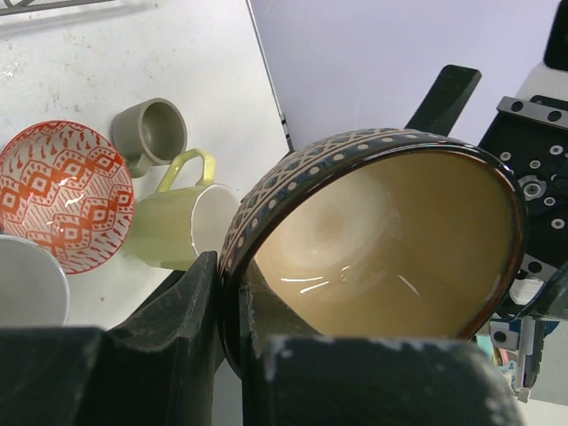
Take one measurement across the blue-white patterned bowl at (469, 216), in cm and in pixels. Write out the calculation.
Real size ≈ 10.3 cm
Edge pixels: (220, 261), (525, 217)
Size in pixels = √((525 - 220)² + (261 - 217)²) = 308 px
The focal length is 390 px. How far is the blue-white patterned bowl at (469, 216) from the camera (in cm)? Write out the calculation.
Distance = focal length · real size / size in pixels = 390 · 10.3 / 308 = 13.0 cm
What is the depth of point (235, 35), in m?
0.60
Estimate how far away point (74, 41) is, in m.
0.36
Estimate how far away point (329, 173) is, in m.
0.10
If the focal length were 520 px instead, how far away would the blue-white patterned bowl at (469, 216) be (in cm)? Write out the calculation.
Distance = focal length · real size / size in pixels = 520 · 10.3 / 308 = 17.4 cm
